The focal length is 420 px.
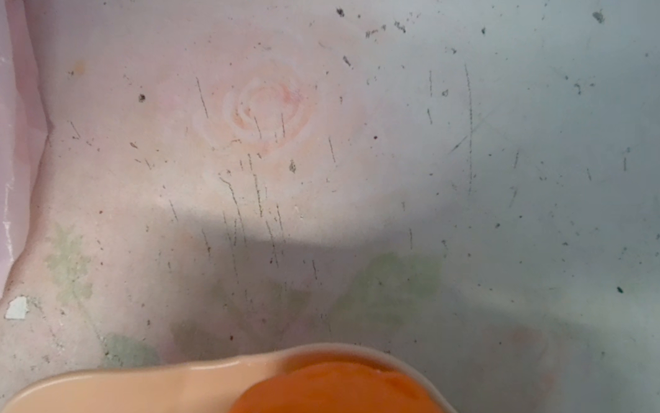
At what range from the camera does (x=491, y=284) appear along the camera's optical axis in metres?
0.176

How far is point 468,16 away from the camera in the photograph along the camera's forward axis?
0.186 metres

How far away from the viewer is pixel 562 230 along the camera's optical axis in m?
0.176

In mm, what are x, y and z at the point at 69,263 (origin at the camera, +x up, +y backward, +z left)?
(-25, -191, 120)

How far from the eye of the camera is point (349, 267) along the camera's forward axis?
181mm

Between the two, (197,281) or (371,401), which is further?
(197,281)

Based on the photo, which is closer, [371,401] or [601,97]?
[371,401]

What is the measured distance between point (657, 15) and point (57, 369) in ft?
0.984

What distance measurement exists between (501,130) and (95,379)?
173mm

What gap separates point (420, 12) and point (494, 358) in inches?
5.62

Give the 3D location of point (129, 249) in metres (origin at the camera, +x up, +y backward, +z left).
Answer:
(-0.019, -0.189, 0.091)

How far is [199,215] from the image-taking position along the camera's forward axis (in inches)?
7.40

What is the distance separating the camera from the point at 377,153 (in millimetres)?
184

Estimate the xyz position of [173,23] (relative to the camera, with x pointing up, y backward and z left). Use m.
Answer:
(0.077, -0.196, 0.071)

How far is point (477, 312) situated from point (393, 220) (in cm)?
5.1

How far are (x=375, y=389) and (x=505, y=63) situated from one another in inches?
5.96

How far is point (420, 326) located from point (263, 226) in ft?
0.260

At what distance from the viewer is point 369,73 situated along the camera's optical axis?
18.7cm

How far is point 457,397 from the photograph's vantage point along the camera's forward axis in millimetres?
173

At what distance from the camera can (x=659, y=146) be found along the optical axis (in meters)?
0.176
